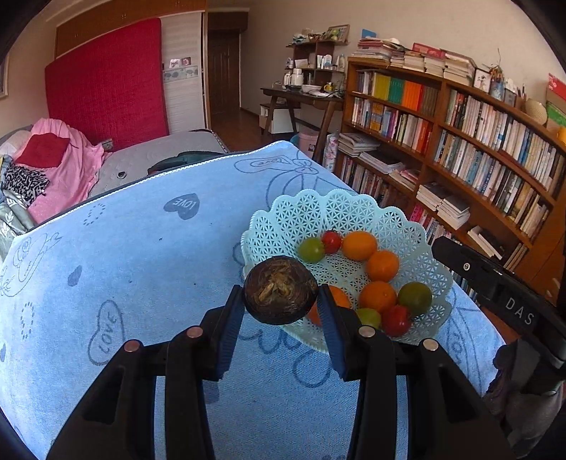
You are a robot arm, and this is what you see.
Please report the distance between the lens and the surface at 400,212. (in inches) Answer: 10 in.
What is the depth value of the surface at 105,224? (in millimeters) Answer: 291 mm.
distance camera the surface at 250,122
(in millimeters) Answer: 3581 mm.
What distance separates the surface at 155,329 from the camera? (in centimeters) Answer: 18 cm.
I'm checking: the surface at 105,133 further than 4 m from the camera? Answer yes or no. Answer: No.
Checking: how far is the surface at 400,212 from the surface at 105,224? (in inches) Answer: 18 in.
